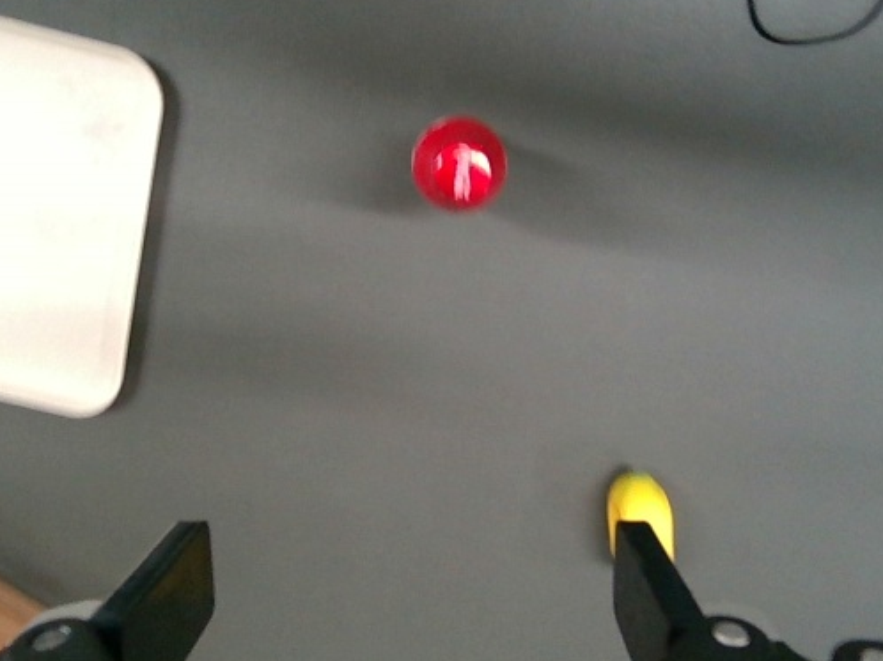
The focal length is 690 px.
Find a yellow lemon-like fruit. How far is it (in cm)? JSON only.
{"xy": [639, 498], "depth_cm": 49.3}
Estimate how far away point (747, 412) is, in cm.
51.5
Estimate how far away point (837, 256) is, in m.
0.490
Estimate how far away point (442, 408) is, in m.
0.513
